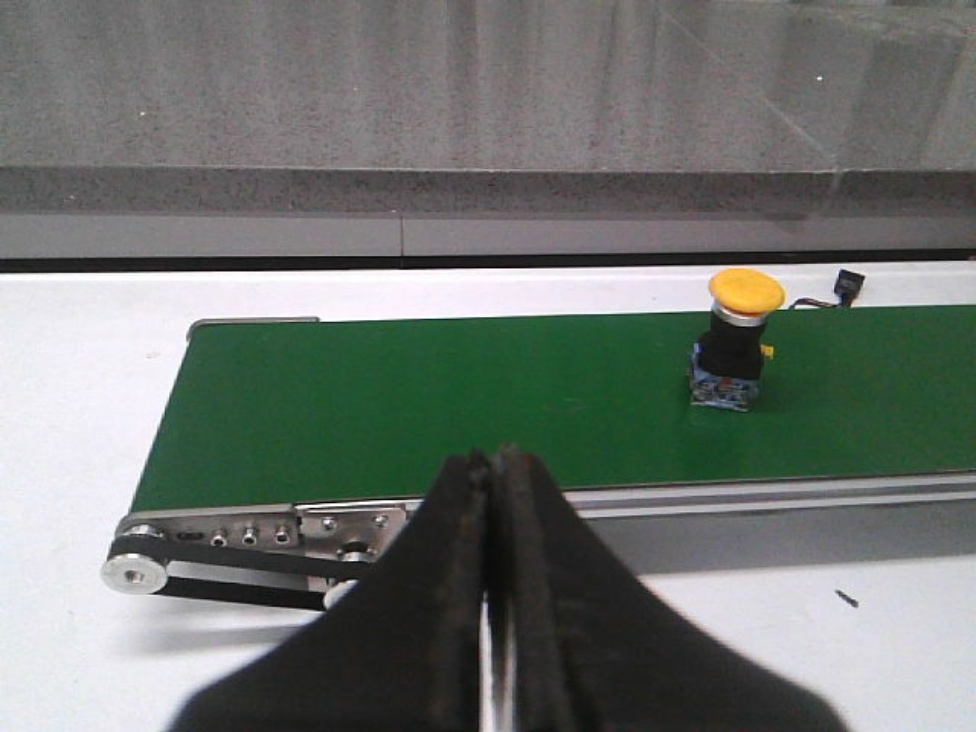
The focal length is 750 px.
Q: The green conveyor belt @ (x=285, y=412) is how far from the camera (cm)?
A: around 40.8 cm
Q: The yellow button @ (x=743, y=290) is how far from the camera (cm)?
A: around 39.5 cm
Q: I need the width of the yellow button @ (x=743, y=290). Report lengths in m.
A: around 0.036 m
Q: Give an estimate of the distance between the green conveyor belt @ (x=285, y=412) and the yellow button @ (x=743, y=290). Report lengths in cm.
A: around 25.3 cm
